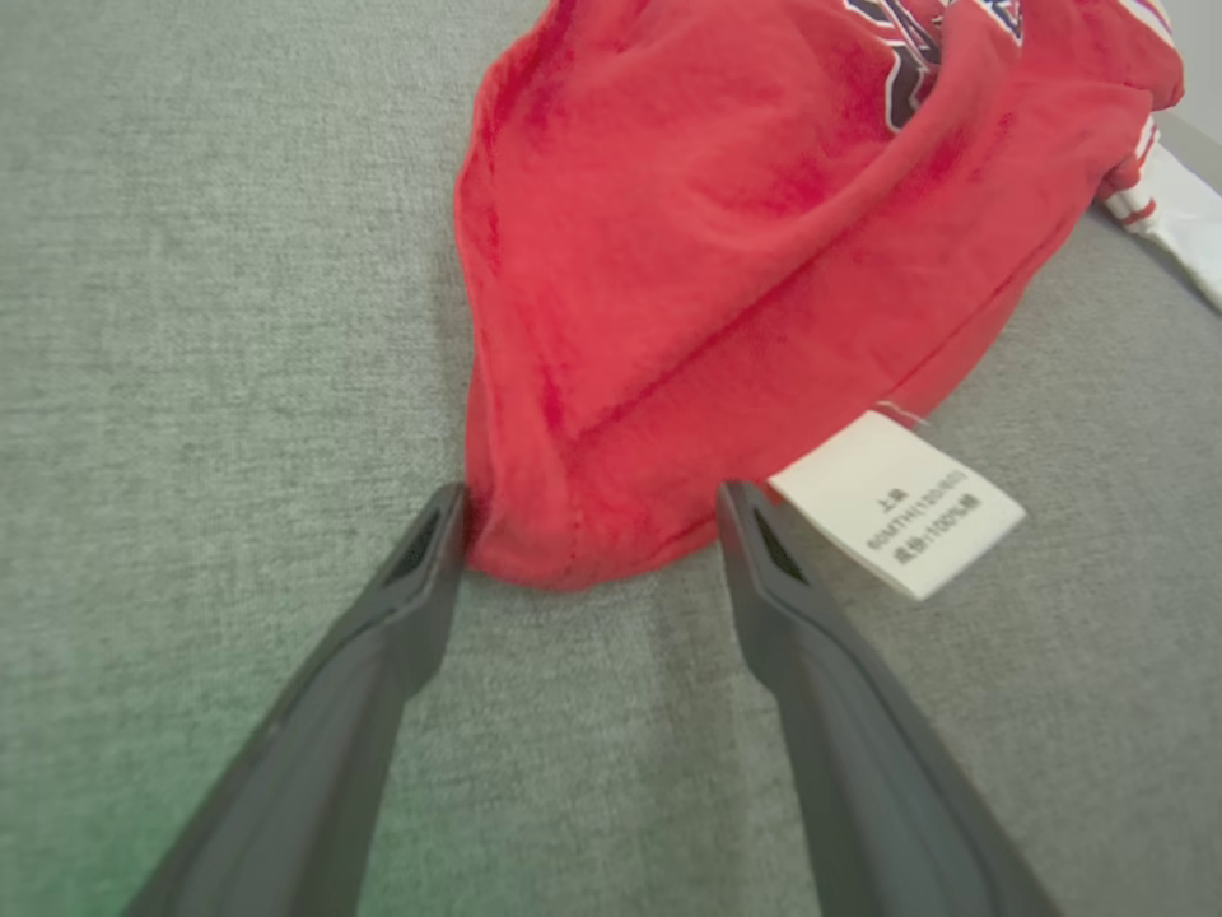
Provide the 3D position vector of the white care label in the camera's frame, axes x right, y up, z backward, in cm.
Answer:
(5.0, -1.0, -9.7)
